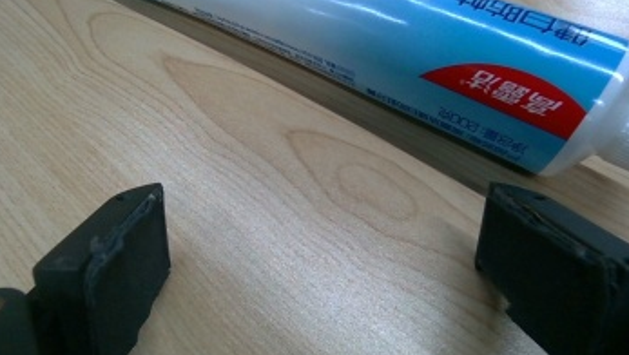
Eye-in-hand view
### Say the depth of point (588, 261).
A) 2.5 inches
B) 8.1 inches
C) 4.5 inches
A

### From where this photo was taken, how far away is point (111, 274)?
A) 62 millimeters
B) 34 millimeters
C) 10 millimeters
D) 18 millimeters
A

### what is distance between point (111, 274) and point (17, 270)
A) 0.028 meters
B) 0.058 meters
B

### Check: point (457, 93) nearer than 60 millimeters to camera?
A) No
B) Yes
A

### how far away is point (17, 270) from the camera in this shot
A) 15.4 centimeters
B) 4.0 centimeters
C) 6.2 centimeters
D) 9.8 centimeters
D

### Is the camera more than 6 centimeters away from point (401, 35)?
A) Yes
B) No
A

